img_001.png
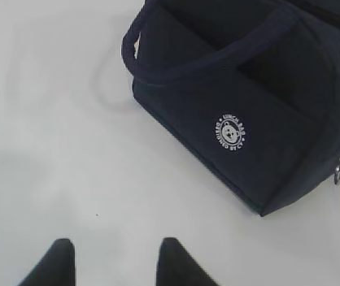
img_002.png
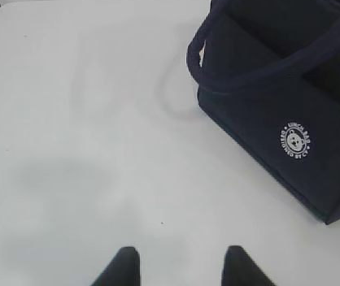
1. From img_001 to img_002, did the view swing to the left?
Yes
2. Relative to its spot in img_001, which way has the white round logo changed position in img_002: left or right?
Right
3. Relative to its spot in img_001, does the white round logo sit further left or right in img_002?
Right
